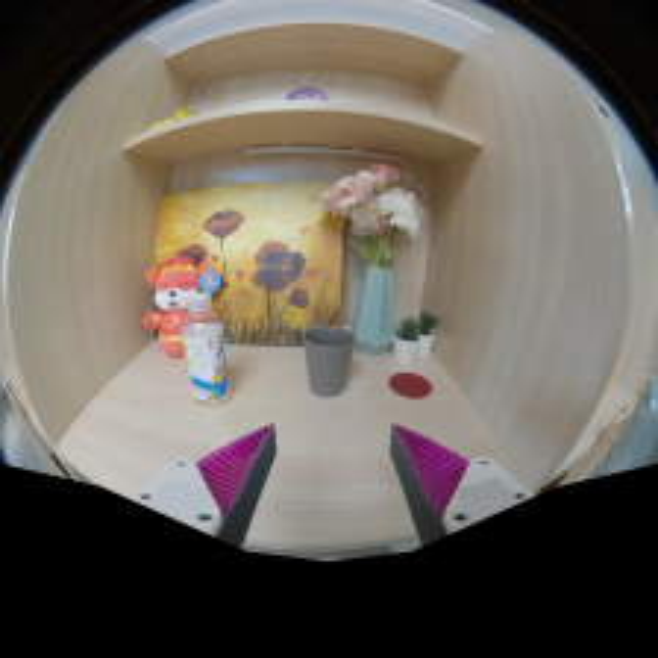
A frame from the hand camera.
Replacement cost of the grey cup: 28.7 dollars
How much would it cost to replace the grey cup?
28.7 dollars
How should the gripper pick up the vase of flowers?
Gently by the vase body, kept upright
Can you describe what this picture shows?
A two-jawed gripper faces a light wooden nook holding a red plush toy, a bottle, a grey cup, a vase of flowers, small potted plants and a red disc in front of a flower painting.
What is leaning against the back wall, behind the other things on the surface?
A painting of flowers
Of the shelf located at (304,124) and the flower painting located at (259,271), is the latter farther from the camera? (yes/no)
Yes
